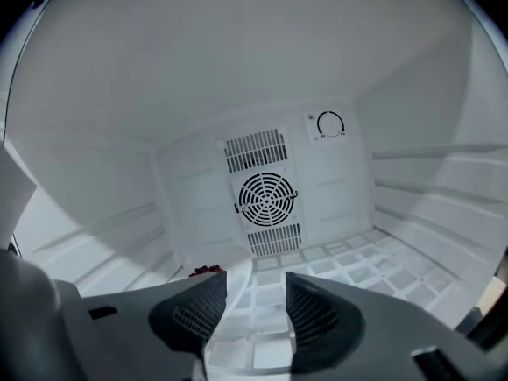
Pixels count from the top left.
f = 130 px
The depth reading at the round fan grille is 0.19 m.
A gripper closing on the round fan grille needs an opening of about 0.08 m.
